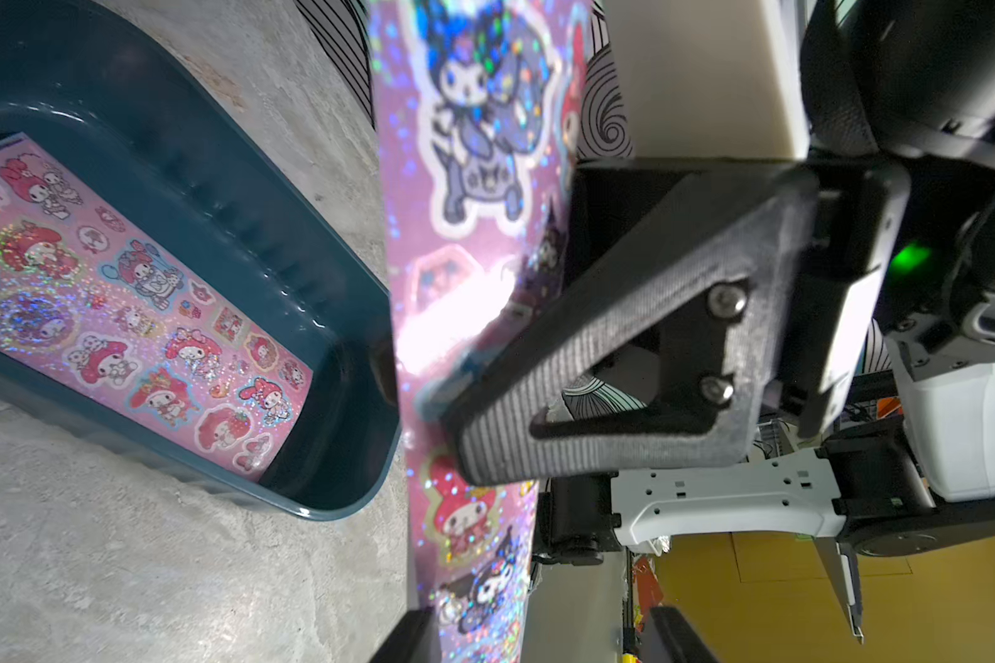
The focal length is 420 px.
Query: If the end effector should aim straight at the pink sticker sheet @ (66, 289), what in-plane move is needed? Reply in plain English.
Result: To point right at the pink sticker sheet @ (66, 289), I need to shift 22.2 centimeters to the left and 3.6 centimeters up.
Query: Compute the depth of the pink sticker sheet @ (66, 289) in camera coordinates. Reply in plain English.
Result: The pink sticker sheet @ (66, 289) has a depth from the camera of 19.7 centimeters.
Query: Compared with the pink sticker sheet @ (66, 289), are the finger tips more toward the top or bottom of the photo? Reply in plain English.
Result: The finger tips are nearer the bottom of the photo than the pink sticker sheet @ (66, 289).
